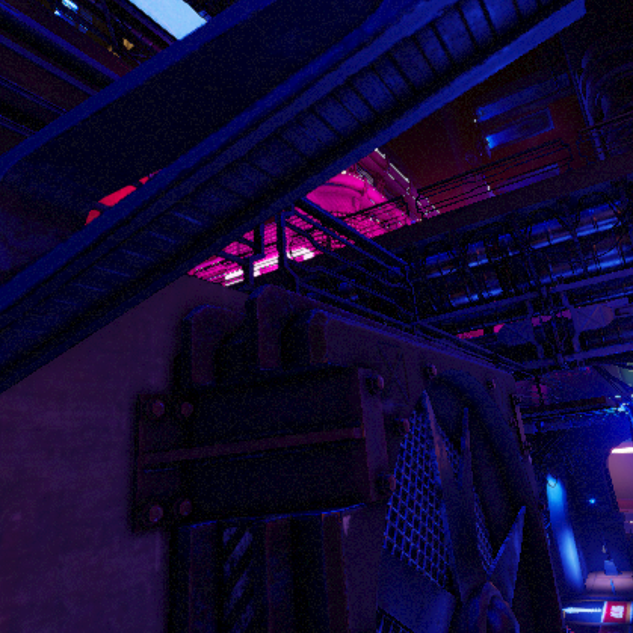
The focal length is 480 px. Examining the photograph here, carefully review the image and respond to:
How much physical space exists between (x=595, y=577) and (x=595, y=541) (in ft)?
10.0

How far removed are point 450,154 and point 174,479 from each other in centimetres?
6765

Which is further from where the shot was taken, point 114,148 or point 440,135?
point 440,135

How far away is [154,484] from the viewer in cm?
256

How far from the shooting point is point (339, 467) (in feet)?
7.83

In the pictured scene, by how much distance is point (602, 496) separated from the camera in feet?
137

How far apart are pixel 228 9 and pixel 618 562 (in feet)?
171

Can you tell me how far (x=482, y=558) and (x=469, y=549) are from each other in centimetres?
132

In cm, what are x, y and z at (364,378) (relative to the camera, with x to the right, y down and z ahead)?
(26, 31, 249)

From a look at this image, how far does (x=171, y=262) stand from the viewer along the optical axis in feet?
2.81

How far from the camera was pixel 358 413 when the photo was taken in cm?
240

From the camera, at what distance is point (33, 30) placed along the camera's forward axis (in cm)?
271

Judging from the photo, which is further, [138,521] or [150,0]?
[150,0]

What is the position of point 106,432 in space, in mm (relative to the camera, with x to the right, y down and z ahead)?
(-949, 528, 2443)

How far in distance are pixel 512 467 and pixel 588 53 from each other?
60354 millimetres

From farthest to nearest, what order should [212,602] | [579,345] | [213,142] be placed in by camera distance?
[579,345]
[212,602]
[213,142]

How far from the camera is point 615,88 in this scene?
44.3 m

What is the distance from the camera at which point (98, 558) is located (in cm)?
230

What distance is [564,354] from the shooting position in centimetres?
1397

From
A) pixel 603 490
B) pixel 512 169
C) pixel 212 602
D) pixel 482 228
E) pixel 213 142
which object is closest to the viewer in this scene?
pixel 213 142

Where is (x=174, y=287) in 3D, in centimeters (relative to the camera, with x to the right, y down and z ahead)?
(-80, -18, 295)

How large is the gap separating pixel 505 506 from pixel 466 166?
69.8m
